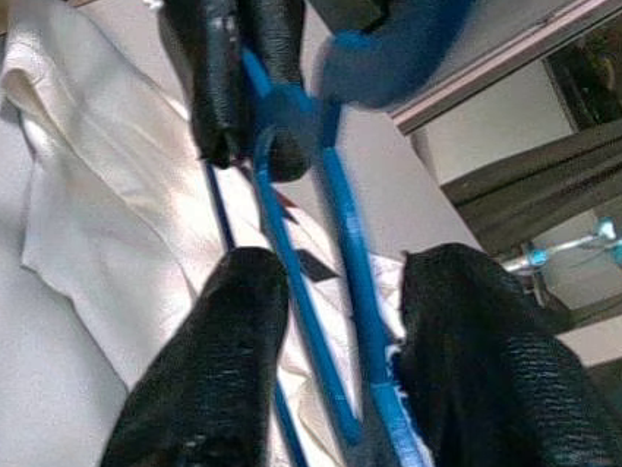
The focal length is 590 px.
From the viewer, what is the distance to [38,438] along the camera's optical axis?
228 millimetres

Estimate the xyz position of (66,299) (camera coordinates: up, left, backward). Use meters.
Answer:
(-0.029, 0.108, -0.258)

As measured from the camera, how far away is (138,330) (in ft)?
0.917

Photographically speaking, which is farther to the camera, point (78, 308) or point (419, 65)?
point (78, 308)

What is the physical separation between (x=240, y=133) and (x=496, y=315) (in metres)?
0.071

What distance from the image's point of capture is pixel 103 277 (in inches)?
10.89

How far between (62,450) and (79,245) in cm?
9.0

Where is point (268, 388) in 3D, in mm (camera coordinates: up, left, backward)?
(-18, 5, -71)

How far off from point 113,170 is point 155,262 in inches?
2.18

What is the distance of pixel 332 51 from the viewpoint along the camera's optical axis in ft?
0.253

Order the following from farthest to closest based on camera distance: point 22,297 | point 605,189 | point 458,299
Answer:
point 605,189
point 22,297
point 458,299

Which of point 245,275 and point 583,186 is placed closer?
point 245,275

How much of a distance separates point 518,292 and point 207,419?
46 mm

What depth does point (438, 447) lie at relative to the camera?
0.252 feet

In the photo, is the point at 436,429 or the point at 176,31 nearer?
the point at 436,429

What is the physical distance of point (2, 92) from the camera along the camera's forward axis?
27.7cm

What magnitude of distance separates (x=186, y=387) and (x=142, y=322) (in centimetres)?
22.9

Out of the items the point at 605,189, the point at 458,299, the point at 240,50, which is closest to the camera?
the point at 458,299

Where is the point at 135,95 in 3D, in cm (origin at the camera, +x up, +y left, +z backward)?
(8.3, 10.6, -35.0)

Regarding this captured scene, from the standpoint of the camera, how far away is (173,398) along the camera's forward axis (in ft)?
0.213

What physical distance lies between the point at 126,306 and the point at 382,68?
0.792ft

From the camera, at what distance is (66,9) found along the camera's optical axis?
320 millimetres

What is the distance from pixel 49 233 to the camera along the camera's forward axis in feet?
0.860
